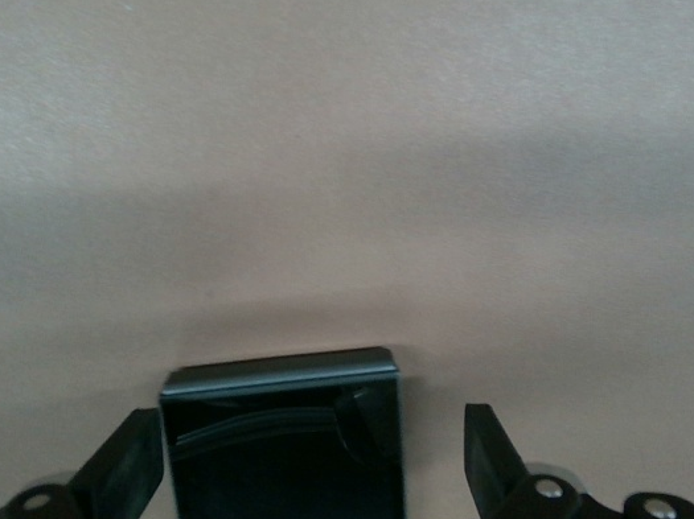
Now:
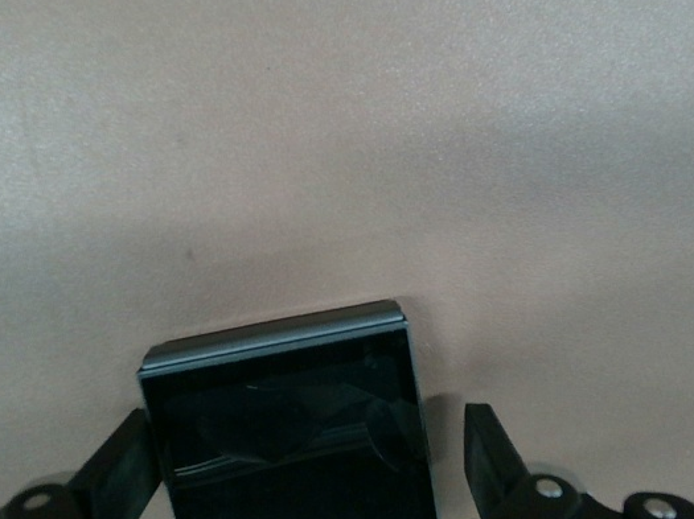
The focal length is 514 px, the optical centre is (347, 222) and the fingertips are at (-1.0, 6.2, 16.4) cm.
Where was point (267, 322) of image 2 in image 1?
[274, 358]
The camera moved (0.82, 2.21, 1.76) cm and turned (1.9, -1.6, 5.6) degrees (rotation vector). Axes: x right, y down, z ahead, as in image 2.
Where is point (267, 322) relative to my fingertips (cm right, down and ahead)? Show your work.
Match in image 1: (274, 358)
Lens distortion: small
Corrected for the turn = (274, 358) rotated by (-1.9, 1.6, -5.6) degrees = (302, 382)
Shift in y = 382 - 322 = 60 px
Pixels from centre = 382 - 222 = 160 px
Depth = (focal length * move down - pixels from centre * move ahead) / shift = (514 * 2.21 - 160 * 1.76) / 60 = (1135.94 - 281.6) / 60 = 854.34 / 60 = 14.2 cm
Right of the camera = (x - centre x) * depth / focal length = (267 - 347) * 14.2 / 514 = -2.2 cm
Down from the camera = (y - centre y) * depth / focal length = (322 - 222) * 14.2 / 514 = 2.8 cm
From the fingertips = (right, down, depth) - fingertips = (-2.2, 2.8, 14.2) - (-1.0, 6.2, 16.4) = (-1.2, -3.4, -2.2) cm
Between the fingers? no
